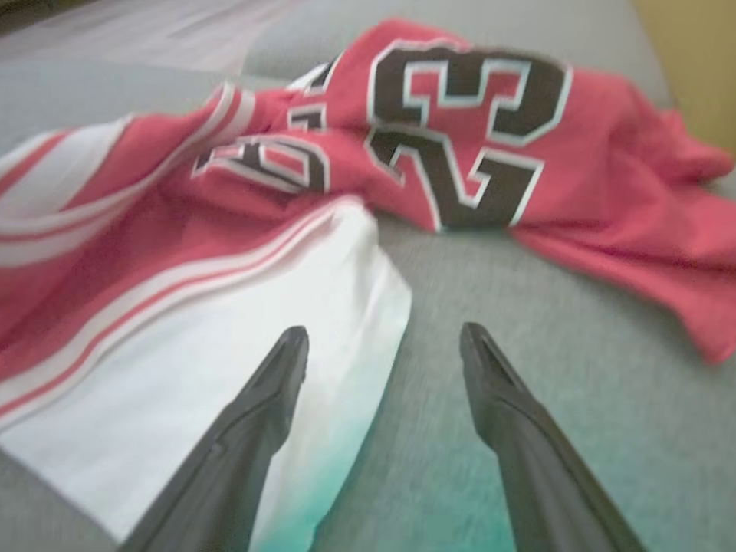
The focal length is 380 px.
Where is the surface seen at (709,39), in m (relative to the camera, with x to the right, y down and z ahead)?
(0.422, -0.294, 0.456)

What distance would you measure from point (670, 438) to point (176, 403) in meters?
0.16

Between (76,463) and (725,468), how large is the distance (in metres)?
0.20

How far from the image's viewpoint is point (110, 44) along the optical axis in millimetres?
1566

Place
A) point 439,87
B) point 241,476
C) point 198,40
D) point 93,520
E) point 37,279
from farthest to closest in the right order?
point 198,40 → point 439,87 → point 37,279 → point 93,520 → point 241,476

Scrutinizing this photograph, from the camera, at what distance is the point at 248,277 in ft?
0.47

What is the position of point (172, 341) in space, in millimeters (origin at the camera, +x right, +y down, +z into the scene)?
(-67, 23, 131)

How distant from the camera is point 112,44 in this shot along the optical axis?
61.67 inches

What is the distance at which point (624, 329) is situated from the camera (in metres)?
0.14

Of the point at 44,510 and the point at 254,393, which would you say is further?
the point at 44,510

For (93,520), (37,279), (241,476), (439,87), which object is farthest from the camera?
(439,87)

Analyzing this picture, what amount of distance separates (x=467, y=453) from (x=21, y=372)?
15.4 cm

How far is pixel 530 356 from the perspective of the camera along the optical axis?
13.2 cm

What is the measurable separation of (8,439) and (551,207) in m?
0.22

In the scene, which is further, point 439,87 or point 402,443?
point 439,87

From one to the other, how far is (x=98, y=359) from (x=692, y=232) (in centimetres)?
23.7

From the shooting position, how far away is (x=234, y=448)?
0.223 ft

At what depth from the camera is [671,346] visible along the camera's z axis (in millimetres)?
134

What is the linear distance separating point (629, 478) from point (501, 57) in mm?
156

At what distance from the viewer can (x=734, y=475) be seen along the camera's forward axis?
10.4 centimetres

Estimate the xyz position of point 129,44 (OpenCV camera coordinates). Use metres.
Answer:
(-0.940, -0.916, 1.554)

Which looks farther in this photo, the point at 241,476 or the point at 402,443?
the point at 402,443

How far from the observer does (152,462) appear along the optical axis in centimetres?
11.1
